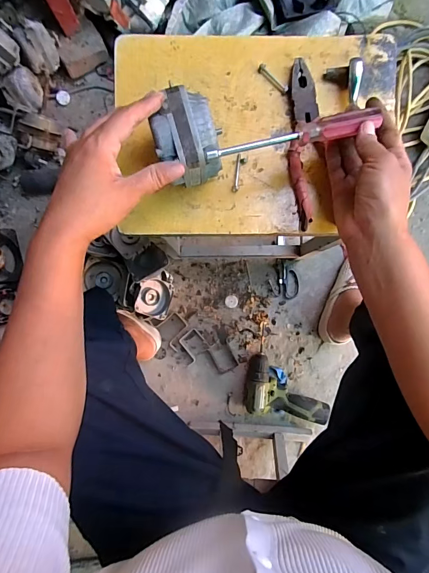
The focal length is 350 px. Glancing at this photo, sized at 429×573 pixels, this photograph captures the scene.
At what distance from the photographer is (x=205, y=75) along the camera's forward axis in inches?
16.80

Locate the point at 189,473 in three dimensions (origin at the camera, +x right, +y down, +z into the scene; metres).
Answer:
(-0.032, 0.249, 0.461)

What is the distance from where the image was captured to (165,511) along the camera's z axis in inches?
18.13

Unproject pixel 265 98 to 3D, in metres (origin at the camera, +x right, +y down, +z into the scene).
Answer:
(0.061, -0.224, 0.427)

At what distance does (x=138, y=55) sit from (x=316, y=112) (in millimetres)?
217

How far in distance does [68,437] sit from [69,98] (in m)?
0.83

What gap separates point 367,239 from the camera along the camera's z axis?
0.32 m

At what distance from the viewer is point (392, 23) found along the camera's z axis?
910mm

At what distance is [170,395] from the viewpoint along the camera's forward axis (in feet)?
2.75

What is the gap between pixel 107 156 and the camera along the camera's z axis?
31.3 cm

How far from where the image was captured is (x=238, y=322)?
84.6 centimetres

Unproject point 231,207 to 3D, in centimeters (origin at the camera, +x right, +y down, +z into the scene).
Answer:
(2.1, -9.4, 42.6)

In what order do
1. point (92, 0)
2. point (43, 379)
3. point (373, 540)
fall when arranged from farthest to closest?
point (92, 0)
point (373, 540)
point (43, 379)

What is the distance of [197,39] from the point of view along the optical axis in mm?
429

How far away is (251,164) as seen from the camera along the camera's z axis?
0.43 metres

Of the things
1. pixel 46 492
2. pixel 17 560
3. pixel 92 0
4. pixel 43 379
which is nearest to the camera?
pixel 17 560

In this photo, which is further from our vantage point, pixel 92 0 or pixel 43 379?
pixel 92 0

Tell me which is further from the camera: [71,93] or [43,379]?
[71,93]

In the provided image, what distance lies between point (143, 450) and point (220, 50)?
48.9 centimetres

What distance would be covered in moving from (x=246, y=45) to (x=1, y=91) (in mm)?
622

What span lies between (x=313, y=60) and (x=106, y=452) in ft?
1.71

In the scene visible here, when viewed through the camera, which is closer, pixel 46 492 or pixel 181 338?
pixel 46 492

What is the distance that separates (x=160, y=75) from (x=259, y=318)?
55.8 cm
